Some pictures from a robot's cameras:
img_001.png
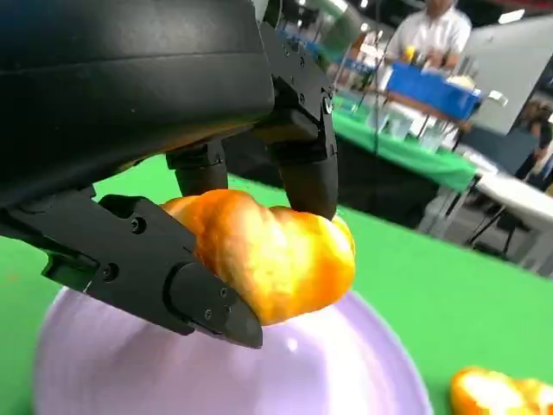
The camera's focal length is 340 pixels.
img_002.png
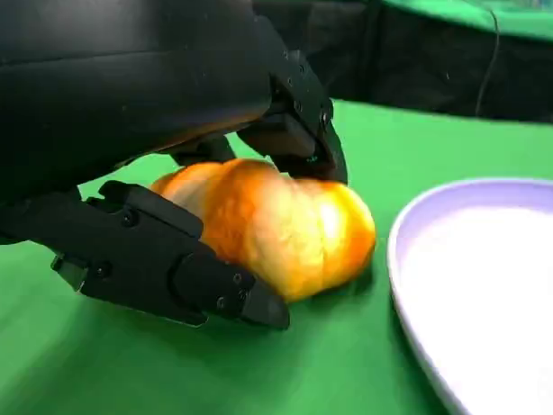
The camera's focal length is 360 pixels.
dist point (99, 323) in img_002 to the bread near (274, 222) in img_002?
Straight line: 8.3 cm.
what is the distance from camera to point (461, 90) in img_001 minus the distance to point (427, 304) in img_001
53.1 cm.
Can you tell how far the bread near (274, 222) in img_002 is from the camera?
Its depth is about 12.1 cm.
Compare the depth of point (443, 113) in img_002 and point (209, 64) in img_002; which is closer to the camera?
It looks like point (209, 64) in img_002 is nearer.
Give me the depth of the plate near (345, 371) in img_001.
20.5 cm from the camera.
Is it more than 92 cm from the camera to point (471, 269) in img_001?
No.
